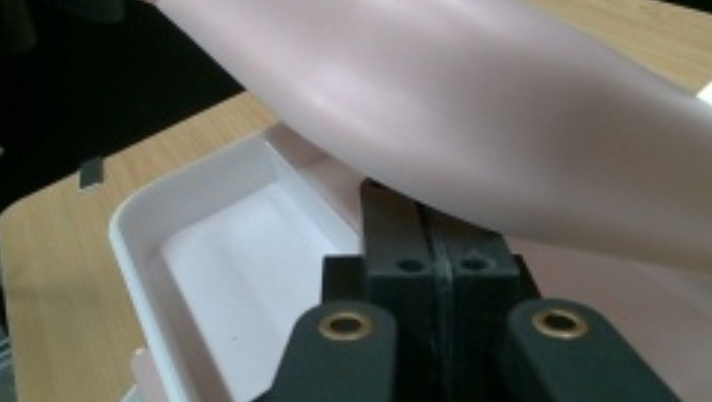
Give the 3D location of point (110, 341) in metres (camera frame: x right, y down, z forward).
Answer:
(-0.153, 0.087, 0.405)

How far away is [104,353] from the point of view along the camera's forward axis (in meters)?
0.40

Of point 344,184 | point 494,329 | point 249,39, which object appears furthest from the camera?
point 344,184

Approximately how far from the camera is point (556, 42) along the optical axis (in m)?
0.08

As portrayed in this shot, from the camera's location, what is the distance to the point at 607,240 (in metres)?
0.09

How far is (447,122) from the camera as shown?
3.18 inches

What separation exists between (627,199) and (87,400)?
0.36 m

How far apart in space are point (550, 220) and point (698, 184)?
26mm

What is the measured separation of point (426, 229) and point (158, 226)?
22.0 centimetres

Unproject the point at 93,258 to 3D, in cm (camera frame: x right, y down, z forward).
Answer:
(-19.4, 4.2, 47.7)

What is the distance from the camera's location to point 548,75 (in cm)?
7.8

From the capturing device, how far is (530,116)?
7.9cm

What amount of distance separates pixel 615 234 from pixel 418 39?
0.04m

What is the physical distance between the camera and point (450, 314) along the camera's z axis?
7.8 centimetres

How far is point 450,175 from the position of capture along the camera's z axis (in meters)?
0.08

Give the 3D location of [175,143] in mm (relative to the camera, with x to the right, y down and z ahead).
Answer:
(-165, -53, 587)

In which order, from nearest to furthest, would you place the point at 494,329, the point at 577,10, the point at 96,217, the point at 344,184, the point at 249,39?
the point at 494,329
the point at 249,39
the point at 344,184
the point at 96,217
the point at 577,10

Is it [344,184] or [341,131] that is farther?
[344,184]

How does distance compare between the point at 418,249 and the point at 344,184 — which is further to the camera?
the point at 344,184

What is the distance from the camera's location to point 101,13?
0.809 feet

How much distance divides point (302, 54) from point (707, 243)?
0.227ft

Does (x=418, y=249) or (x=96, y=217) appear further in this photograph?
(x=96, y=217)

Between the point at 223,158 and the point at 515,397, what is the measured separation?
0.24 metres
